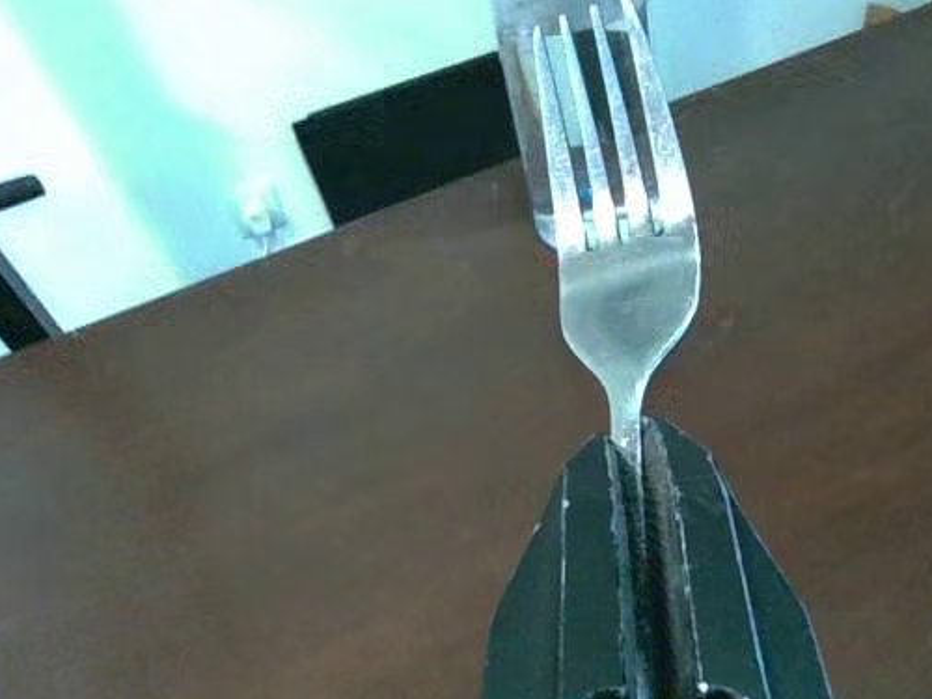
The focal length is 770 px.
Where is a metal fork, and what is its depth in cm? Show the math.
Location: (630, 252)
Edges: (556, 243), (695, 228)
Apparent size = √((695 - 556)² + (243 - 228)²) = 140 px
Actual size ≈ 2.5 cm
Depth = focal length × actual size / apparent size = 770 × 2.5 / 140 = 13.8 cm
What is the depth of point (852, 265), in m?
0.35
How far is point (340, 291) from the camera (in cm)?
41.6
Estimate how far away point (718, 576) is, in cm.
7.6
